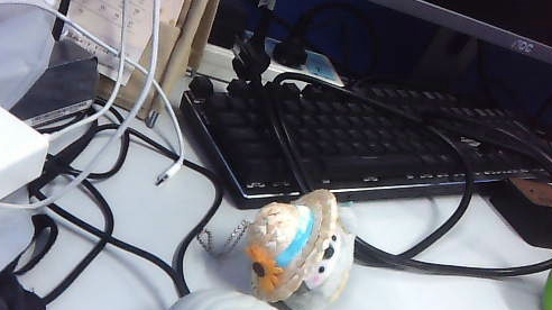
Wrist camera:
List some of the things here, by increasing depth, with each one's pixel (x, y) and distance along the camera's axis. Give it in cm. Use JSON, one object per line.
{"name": "black cable", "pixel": [42, 221], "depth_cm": 28.8}
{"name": "black cable", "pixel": [177, 264], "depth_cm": 30.4}
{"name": "black cable", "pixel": [56, 125], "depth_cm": 36.8}
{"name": "black keyboard", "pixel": [348, 147], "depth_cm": 43.3}
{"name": "black cable", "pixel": [302, 26], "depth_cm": 56.4}

